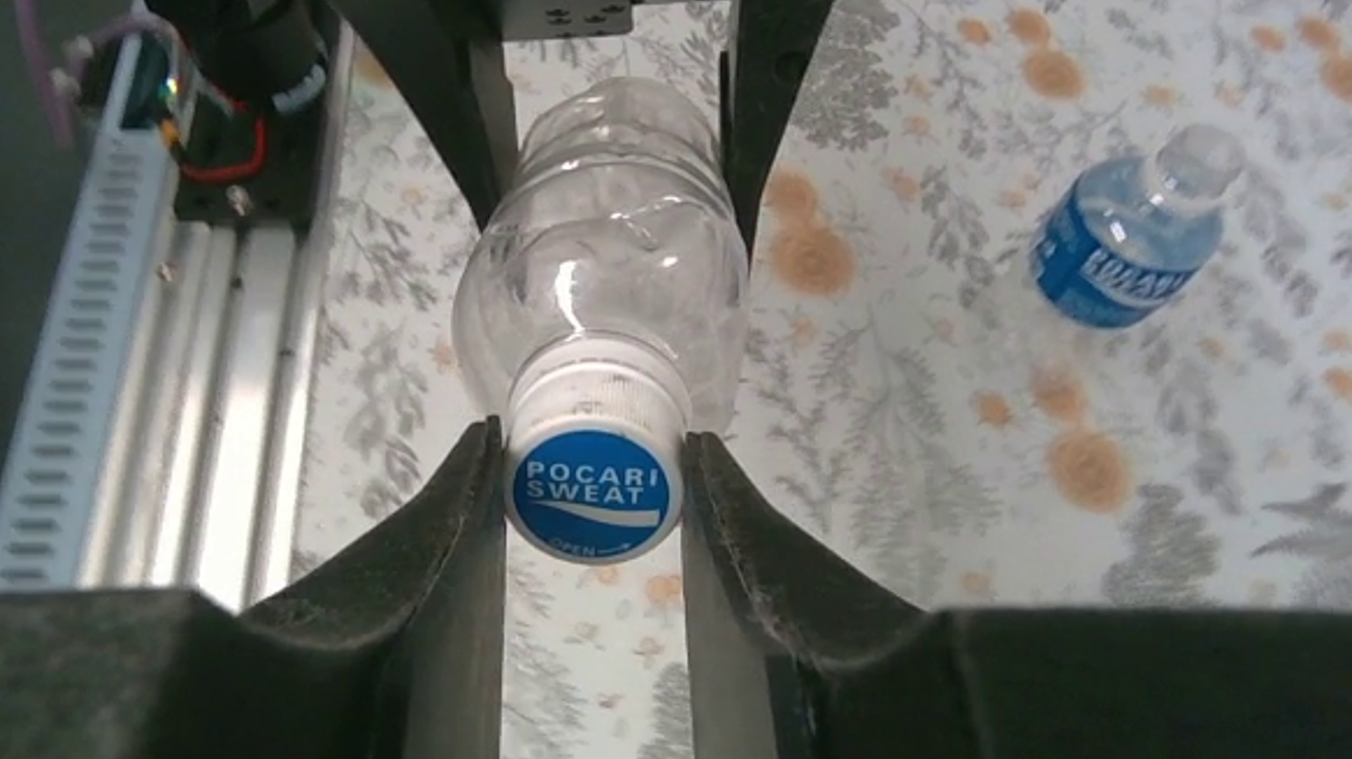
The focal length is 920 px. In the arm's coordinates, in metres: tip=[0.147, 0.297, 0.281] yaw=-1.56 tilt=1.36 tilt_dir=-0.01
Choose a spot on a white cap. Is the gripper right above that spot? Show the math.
White cap: pixel (600, 405)
Spot straight below the gripper: (602, 450)
Offset right in the image ≈ -0.002 m
Offset up in the image ≈ 0.003 m
Image right, in the arm's axes = (cos(yaw), sin(yaw)) = (cos(-1.56), sin(-1.56)) = (0.011, -1.000)
Image up, in the arm's axes = (-sin(yaw), cos(yaw)) = (1.000, 0.011)
Move = offset right × image right + offset up × image up = -0.002 × (0.011, -1.000) + 0.003 × (1.000, 0.011) = (0.003, 0.002) m
Target = tip + move = (0.147, 0.297) + (0.003, 0.002) = (0.150, 0.299) m
Distance to move = √(0.003² + 0.002²) = 0.004 m
Lined up (within 0.02 m)? 0.004 < 0.02, so yes
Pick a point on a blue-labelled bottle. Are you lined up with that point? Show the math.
Blue-labelled bottle: pixel (600, 307)
Spot straight below the gripper: (602, 450)
Offset right in the image ≈ -0.001 m
Offset up in the image ≈ 0.031 m
Image right, in the arm's axes = (cos(yaw), sin(yaw)) = (cos(-1.56), sin(-1.56)) = (0.011, -1.000)
Image up, in the arm's axes = (-sin(yaw), cos(yaw)) = (1.000, 0.011)
Move = offset right × image right + offset up × image up = -0.001 × (0.011, -1.000) + 0.031 × (1.000, 0.011) = (0.031, 0.001) m
Target = tip + move = (0.147, 0.297) + (0.031, 0.001) = (0.178, 0.298) m
Distance to move = √(0.031² + 0.001²) = 0.031 m
Lined up (within 0.02 m)? 0.031 ≥ 0.02, so no
